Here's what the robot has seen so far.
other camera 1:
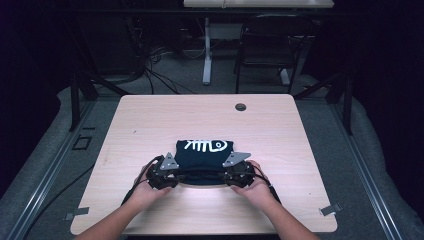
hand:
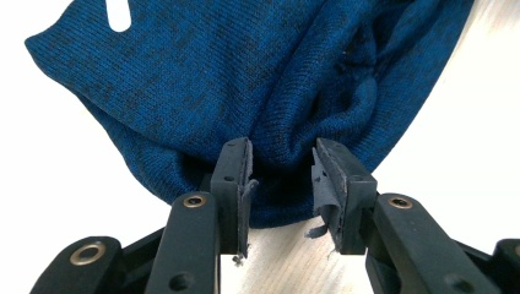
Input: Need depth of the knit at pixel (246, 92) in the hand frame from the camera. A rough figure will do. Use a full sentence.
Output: The distance from the camera to the knit at pixel (246, 92) in the hand frame is 12 centimetres.
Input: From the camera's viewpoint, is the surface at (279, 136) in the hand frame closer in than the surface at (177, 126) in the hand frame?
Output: yes
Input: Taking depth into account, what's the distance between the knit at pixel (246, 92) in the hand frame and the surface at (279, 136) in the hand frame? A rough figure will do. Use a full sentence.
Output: The real-world distance between the knit at pixel (246, 92) in the hand frame and the surface at (279, 136) in the hand frame is approximately 3 centimetres.
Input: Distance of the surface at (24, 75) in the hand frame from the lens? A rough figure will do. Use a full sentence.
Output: Seen from the camera, the surface at (24, 75) in the hand frame lies at a depth of 17 centimetres.
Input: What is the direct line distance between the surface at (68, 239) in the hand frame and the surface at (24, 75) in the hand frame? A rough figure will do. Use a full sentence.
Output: A straight line from the surface at (68, 239) in the hand frame to the surface at (24, 75) in the hand frame would be 12 centimetres long.
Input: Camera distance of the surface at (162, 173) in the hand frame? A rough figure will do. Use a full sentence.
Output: The distance from the camera to the surface at (162, 173) in the hand frame is 10 centimetres.
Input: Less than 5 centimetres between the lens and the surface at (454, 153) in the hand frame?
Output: no
